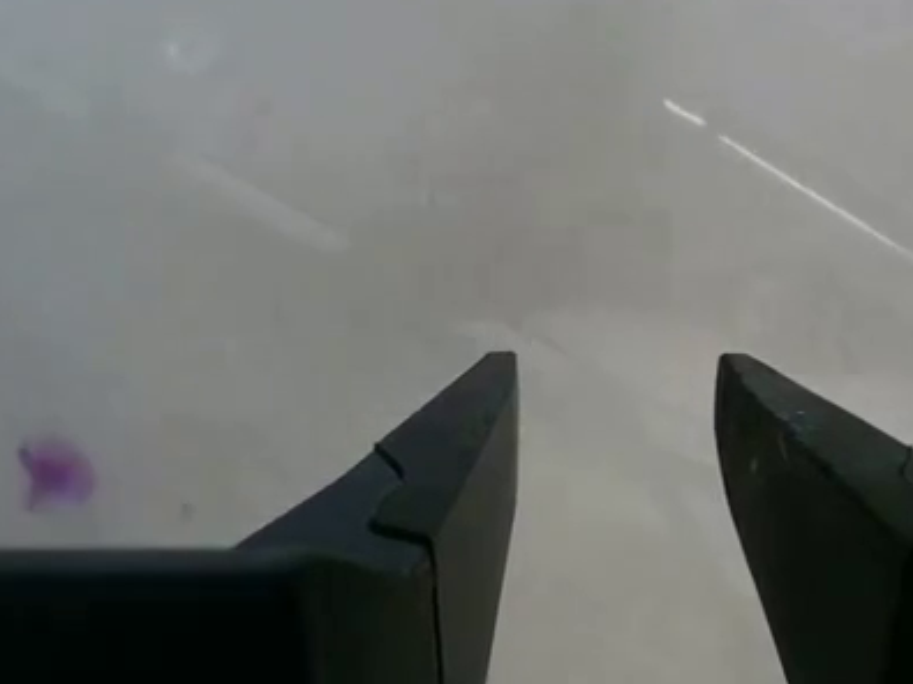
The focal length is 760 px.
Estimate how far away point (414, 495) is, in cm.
6.6
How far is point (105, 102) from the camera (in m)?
0.220
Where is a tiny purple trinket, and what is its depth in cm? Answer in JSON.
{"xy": [56, 467], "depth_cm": 23.1}
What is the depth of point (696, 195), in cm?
23.5
